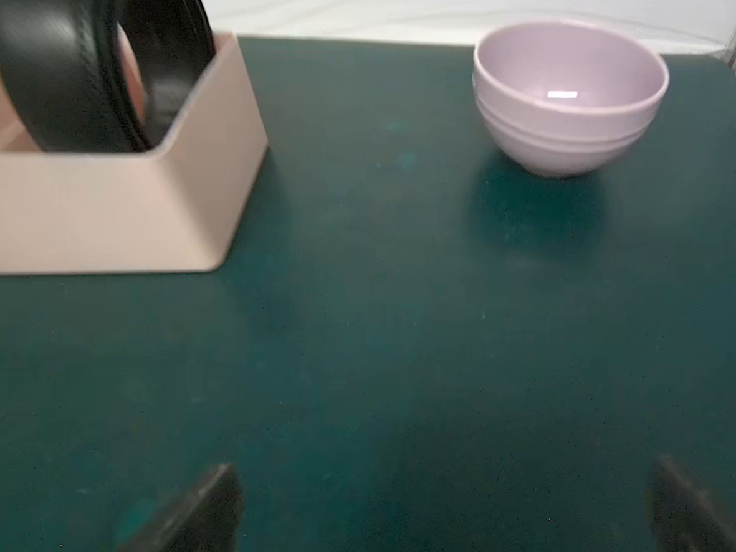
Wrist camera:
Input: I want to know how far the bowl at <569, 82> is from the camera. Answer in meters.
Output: 0.316m from the camera.
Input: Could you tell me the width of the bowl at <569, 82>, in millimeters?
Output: The bowl at <569, 82>: about 108mm.
